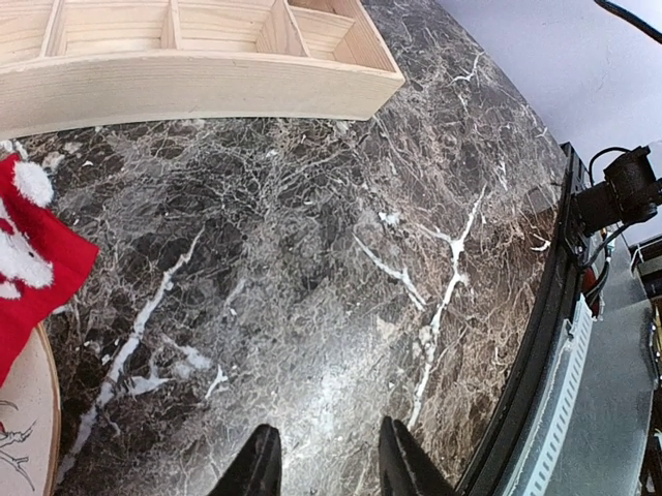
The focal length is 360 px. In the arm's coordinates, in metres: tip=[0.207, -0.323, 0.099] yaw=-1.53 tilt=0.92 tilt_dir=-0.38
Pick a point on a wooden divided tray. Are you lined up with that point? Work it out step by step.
Wooden divided tray: at (86, 62)
Going straight down, the gripper lands at: (245, 413)
Offset right in the picture ~ -0.109 m
Offset up in the picture ~ 0.144 m
Picture right, in the arm's axes = (cos(yaw), sin(yaw)) = (cos(-1.53), sin(-1.53)) = (0.041, -0.999)
Picture up, in the arm's axes = (-sin(yaw), cos(yaw)) = (0.999, 0.041)
Move = offset right * picture right + offset up * picture up = -0.109 * (0.041, -0.999) + 0.144 * (0.999, 0.041) = (0.139, 0.115) m
Target = tip + move = (0.207, -0.323) + (0.139, 0.115) = (0.346, -0.208) m
Length of the move = sqrt(0.139**2 + 0.115**2) = 0.180 m
Lined up (within 0.02 m)? 0.180 >= 0.02, so no
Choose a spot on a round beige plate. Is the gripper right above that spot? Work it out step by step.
Round beige plate: at (31, 392)
Going straight down, the gripper lands at: (245, 413)
Offset right in the picture ~ -0.102 m
Offset up in the picture ~ 0.000 m
Picture right, in the arm's axes = (cos(yaw), sin(yaw)) = (cos(-1.53), sin(-1.53)) = (0.041, -0.999)
Picture up, in the arm's axes = (-sin(yaw), cos(yaw)) = (0.999, 0.041)
Move = offset right * picture right + offset up * picture up = -0.102 * (0.041, -0.999) + 0.000 * (0.999, 0.041) = (-0.004, 0.102) m
Target = tip + move = (0.207, -0.323) + (-0.004, 0.102) = (0.203, -0.221) m
Length of the move = sqrt((-0.004)**2 + 0.102**2) = 0.102 m
Lined up (within 0.02 m)? 0.102 >= 0.02, so no
